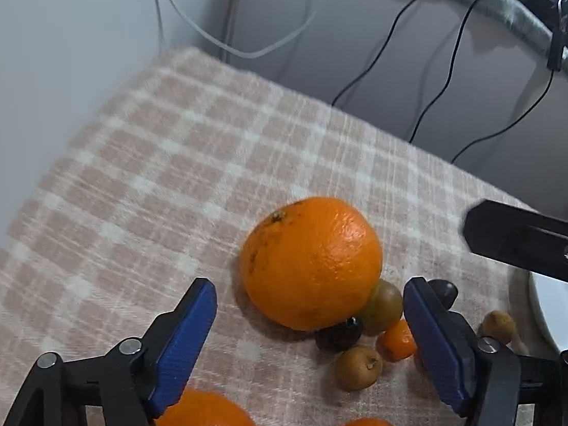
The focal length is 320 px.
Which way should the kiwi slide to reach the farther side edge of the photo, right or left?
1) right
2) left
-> 2)
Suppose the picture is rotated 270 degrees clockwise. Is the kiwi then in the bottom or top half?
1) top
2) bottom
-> 1)
